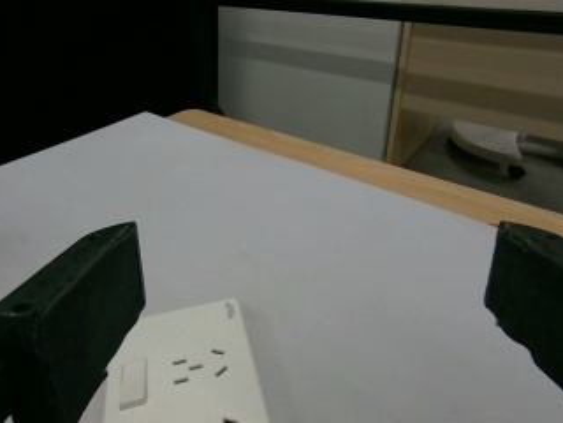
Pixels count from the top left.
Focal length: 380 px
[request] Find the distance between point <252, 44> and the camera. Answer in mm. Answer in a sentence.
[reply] The depth of point <252, 44> is 1651 mm.
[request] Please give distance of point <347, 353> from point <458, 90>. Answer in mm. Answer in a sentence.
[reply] The vector from point <347, 353> to point <458, 90> has a length of 1345 mm.
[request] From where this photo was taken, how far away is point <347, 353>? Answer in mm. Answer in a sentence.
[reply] Point <347, 353> has a depth from the camera of 259 mm.
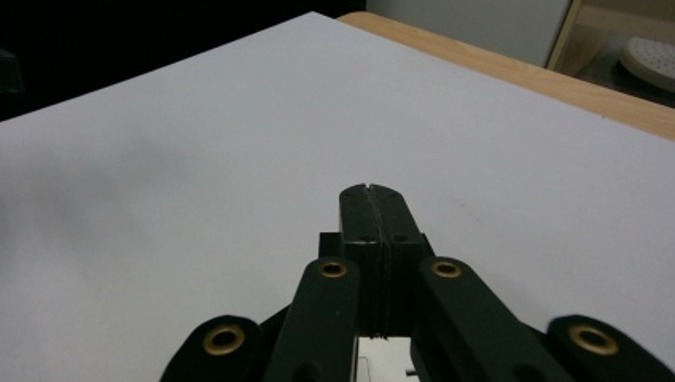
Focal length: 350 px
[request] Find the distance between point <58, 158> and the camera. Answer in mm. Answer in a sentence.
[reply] The depth of point <58, 158> is 300 mm.
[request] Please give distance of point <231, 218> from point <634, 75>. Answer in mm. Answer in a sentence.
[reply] The vector from point <231, 218> to point <634, 75> has a length of 1890 mm.
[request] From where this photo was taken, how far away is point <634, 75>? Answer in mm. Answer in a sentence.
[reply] Point <634, 75> has a depth from the camera of 1468 mm.
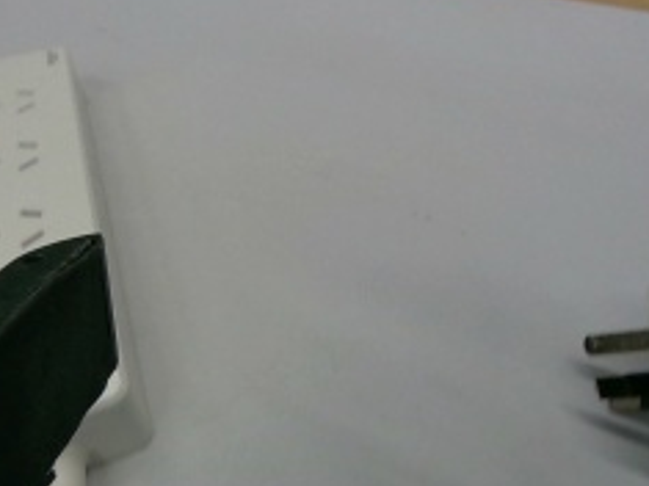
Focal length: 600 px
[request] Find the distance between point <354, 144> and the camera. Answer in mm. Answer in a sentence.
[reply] The depth of point <354, 144> is 267 mm.
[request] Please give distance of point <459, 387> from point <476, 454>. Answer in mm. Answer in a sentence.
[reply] The vector from point <459, 387> to point <476, 454> has a length of 20 mm.
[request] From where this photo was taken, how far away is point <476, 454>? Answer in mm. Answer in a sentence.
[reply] Point <476, 454> has a depth from the camera of 162 mm.
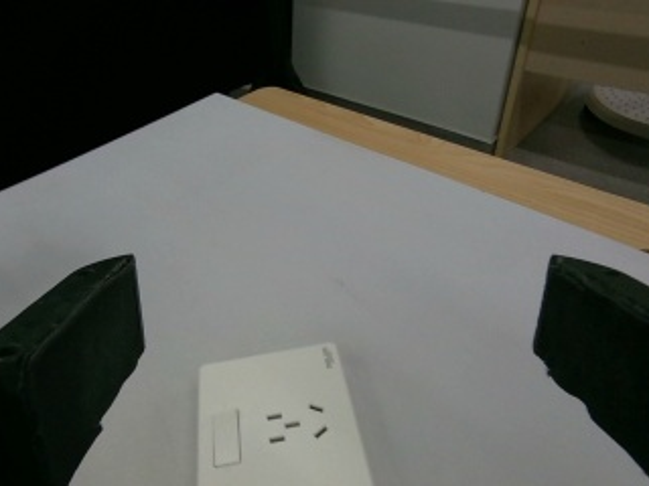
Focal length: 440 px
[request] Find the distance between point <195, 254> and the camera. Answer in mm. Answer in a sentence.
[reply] The depth of point <195, 254> is 373 mm.
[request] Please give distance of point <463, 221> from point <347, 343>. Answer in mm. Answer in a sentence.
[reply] The vector from point <463, 221> to point <347, 343> has a length of 163 mm.
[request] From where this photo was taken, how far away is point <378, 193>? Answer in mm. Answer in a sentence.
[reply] Point <378, 193> has a depth from the camera of 427 mm.
